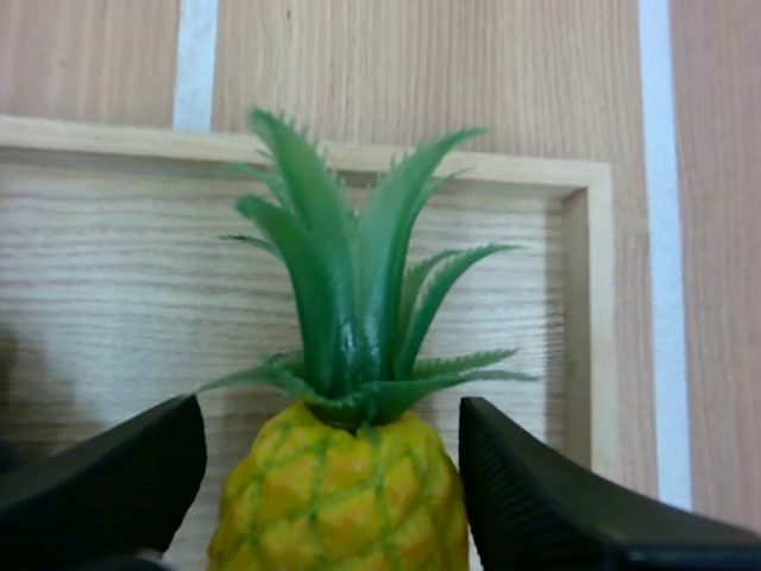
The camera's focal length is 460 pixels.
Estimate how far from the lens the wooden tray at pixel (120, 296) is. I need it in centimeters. 13.5 centimeters
